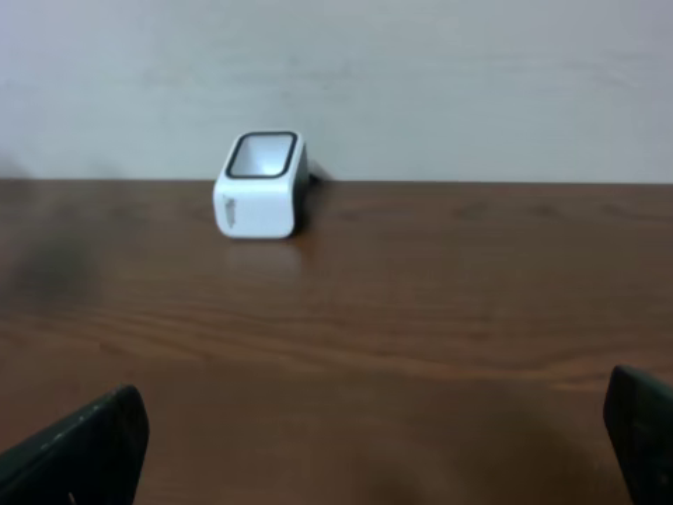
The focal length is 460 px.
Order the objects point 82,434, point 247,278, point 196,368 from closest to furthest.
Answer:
1. point 82,434
2. point 196,368
3. point 247,278

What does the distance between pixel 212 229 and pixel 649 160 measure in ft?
1.75

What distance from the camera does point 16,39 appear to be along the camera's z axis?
59.1 centimetres

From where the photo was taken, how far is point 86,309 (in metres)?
0.43

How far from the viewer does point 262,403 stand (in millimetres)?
312

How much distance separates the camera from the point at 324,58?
0.53m

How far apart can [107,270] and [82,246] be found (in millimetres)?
77

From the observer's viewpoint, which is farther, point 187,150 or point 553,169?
point 187,150

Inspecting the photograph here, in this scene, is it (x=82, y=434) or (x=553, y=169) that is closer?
(x=82, y=434)

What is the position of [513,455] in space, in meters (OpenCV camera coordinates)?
(0.104, 0.119, 0.260)

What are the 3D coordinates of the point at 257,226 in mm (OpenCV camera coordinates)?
(-82, -27, 481)

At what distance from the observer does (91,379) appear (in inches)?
13.76

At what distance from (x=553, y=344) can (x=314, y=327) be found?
0.19 metres

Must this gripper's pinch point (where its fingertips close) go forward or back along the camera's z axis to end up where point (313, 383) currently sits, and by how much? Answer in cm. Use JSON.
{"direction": "forward", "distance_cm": 22.9}

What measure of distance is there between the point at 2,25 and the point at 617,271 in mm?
758

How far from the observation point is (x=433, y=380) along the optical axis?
314mm

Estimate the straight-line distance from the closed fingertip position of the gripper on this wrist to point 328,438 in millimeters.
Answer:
206

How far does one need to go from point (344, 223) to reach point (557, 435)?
325 millimetres

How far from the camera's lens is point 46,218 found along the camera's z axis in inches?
24.05

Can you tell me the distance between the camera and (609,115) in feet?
1.68

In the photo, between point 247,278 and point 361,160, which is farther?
point 361,160

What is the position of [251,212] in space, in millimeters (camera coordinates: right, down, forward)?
(-86, -41, 471)

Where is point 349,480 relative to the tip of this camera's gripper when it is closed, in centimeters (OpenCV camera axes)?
(0.2, 9.5, 16.3)

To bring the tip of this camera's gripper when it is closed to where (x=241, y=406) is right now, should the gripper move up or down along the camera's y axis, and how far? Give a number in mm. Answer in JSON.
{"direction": "down", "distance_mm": 70}

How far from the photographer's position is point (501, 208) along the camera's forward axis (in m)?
0.53

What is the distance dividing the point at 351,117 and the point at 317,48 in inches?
3.45

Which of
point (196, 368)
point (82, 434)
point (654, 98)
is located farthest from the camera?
point (654, 98)
